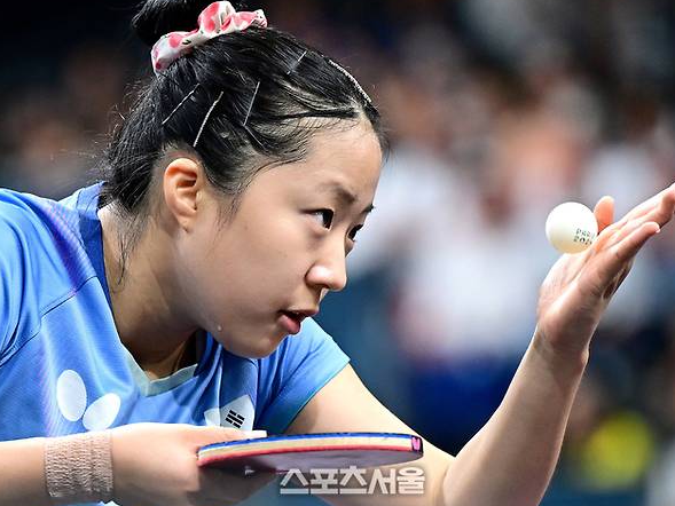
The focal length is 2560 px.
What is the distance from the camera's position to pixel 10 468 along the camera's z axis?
3.76 metres

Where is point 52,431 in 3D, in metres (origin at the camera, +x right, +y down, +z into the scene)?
(-0.48, 0.30, 4.30)

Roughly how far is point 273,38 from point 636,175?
6.13 metres

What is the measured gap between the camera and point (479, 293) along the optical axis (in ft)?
32.6

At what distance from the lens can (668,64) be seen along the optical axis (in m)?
12.2

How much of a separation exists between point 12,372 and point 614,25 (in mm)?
8393

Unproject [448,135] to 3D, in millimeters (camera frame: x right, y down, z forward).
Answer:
(479, -506, 11014)

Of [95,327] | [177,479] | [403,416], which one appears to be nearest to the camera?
[177,479]

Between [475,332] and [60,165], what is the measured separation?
6.54 feet

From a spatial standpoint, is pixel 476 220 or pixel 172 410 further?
pixel 476 220

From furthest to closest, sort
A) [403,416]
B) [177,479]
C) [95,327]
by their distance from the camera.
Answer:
1. [403,416]
2. [95,327]
3. [177,479]

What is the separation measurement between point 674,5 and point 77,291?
27.3 ft

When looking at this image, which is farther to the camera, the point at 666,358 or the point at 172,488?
the point at 666,358

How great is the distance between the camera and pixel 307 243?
4219mm

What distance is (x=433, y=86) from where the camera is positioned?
11.5 metres

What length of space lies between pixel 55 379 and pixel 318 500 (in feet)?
12.2

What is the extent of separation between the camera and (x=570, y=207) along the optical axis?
4220 mm

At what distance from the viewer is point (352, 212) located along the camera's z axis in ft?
14.2

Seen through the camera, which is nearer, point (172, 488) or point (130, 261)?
point (172, 488)

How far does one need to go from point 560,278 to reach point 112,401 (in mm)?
798

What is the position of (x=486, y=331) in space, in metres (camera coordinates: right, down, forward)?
(0.57, 0.30, 9.82)

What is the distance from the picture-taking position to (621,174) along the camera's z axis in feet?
34.6

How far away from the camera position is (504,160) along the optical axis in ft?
34.7
